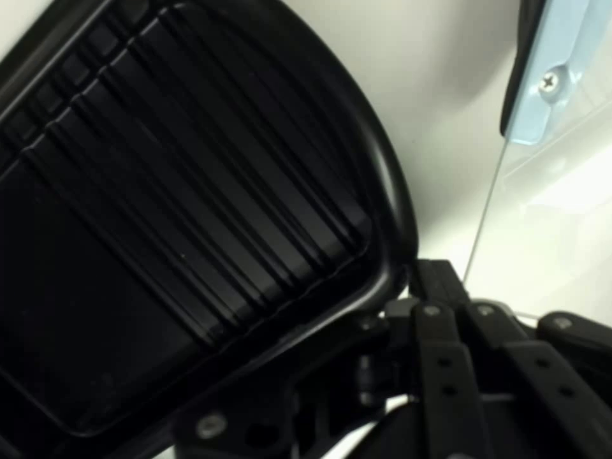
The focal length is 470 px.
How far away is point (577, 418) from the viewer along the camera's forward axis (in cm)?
7.6

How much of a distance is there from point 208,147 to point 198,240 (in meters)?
0.042

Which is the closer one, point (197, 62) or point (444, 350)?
point (444, 350)

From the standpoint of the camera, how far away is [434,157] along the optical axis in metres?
0.184

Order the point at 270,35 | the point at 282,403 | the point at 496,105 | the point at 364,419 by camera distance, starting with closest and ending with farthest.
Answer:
the point at 282,403
the point at 364,419
the point at 270,35
the point at 496,105

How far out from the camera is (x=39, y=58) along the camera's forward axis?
6.51 inches

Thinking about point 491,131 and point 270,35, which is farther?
point 491,131

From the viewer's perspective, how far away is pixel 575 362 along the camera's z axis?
10.8 cm

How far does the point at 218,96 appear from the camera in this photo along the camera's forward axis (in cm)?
18.6

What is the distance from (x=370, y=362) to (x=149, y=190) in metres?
0.130

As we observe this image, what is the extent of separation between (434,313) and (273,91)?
107 millimetres

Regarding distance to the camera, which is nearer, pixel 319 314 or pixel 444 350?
pixel 444 350

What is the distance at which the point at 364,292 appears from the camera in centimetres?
17.7

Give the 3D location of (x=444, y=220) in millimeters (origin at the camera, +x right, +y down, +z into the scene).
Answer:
(58, -4, 192)

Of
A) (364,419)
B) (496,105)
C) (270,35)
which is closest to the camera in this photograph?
(364,419)

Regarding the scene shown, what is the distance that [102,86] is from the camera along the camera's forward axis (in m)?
0.192

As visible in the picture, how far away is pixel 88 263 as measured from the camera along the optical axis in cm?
22.4

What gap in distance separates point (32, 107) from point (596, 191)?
224mm

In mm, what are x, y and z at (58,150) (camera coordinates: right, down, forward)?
(-104, -33, 206)

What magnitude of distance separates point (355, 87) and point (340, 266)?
7.9 cm

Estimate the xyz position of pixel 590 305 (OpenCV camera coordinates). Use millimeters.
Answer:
(123, 33, 194)

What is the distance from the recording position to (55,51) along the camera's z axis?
163 millimetres

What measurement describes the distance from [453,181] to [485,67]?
4.5cm
